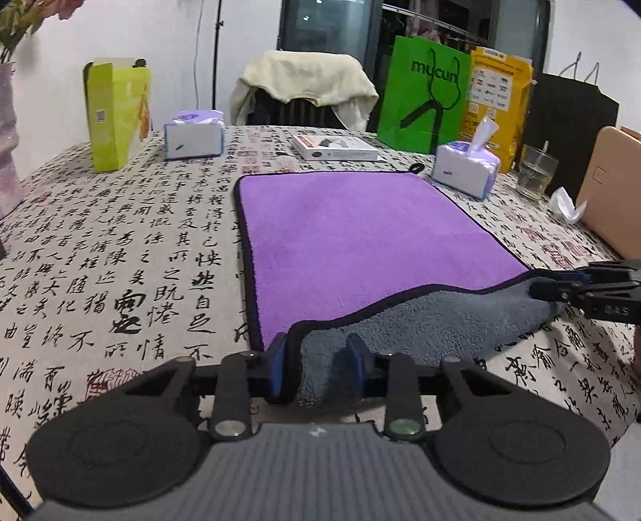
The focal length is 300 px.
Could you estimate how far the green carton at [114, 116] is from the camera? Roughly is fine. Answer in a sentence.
The depth of the green carton at [114, 116] is 34cm.
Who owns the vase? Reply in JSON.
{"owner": null, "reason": "The photo can't show who owns it."}
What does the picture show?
A robot gripper holds the edge of a purple and grey cloth on a table covered with a character-print tablecloth, with tissues, boxes, bags and a glass around it.
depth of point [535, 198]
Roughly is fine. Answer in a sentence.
Point [535, 198] has a depth from the camera of 49cm.
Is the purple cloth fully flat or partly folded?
It is partly folded, with its near edge turned over to show the grey side.
